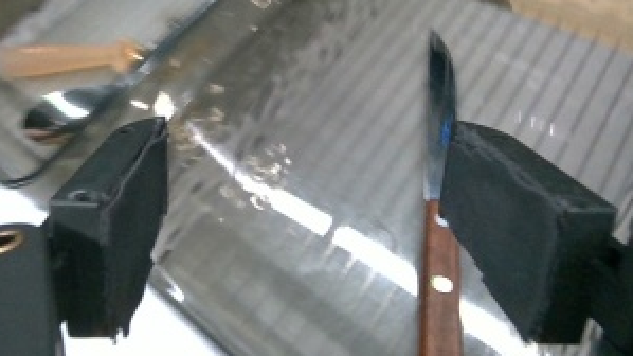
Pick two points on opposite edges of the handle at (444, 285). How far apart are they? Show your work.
Actual size ≈ 1.5 cm
Edges: (420, 285), (458, 285)
Size in pixels = 458 − 420 = 38 px
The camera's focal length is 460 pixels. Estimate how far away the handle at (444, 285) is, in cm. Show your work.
Distance from the camera = focal length × actual size ÷ size in pixels = 460 × 1.5 ÷ 38 = 18.2 cm
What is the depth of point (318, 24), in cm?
23.4
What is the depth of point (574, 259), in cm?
6.6
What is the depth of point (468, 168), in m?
0.090
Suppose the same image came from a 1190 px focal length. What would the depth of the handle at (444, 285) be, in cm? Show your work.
Distance from the camera = focal length × actual size ÷ size in pixels = 1190 × 1.5 ÷ 38 = 47.0 cm
